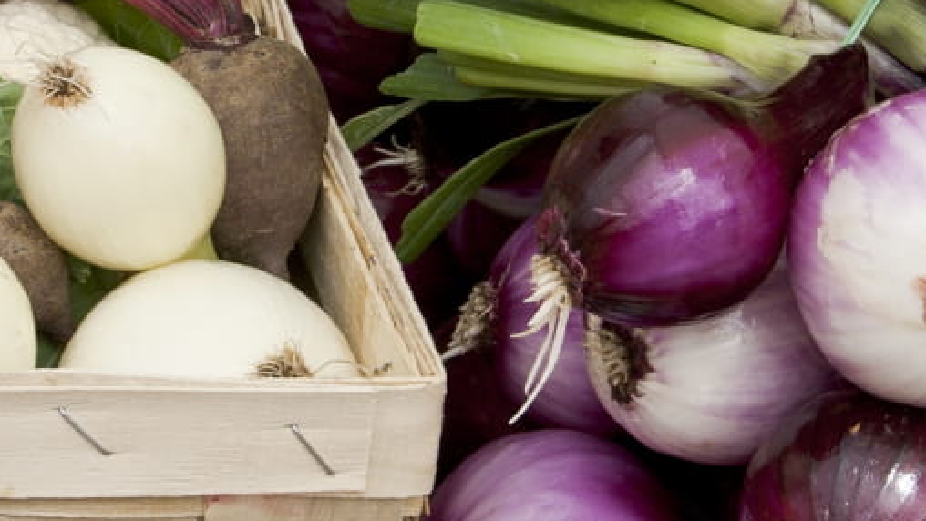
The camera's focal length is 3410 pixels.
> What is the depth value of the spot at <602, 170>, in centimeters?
approx. 94.8 cm
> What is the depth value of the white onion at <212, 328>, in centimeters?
approx. 95.5 cm
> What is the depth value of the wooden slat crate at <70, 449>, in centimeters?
approx. 89.8 cm
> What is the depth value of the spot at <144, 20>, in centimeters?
approx. 110.4 cm
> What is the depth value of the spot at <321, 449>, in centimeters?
approx. 90.9 cm
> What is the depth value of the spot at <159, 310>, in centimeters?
approx. 96.5 cm
